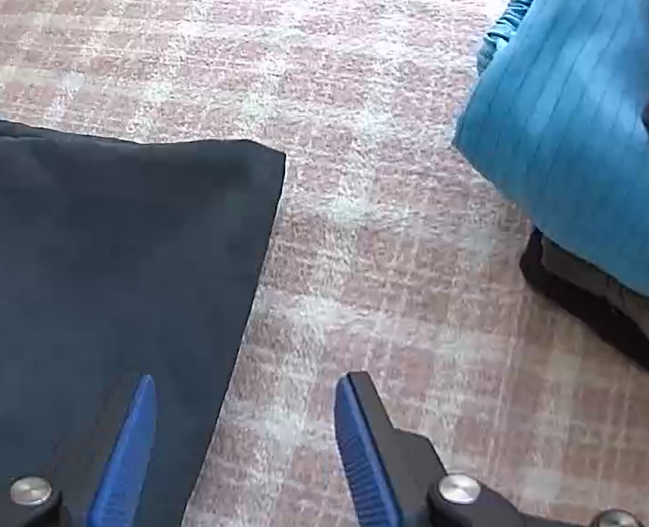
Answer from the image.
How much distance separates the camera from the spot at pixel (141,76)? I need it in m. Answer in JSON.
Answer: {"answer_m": 0.227}
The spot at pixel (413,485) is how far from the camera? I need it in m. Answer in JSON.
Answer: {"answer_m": 0.083}
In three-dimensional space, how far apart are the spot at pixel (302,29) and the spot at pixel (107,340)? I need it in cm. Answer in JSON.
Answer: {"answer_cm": 15.3}
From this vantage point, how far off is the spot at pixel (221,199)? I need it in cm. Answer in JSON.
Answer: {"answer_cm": 18.4}
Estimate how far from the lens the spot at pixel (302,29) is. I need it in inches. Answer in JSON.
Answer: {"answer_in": 9.0}
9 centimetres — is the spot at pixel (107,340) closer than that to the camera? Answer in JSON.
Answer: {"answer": false}
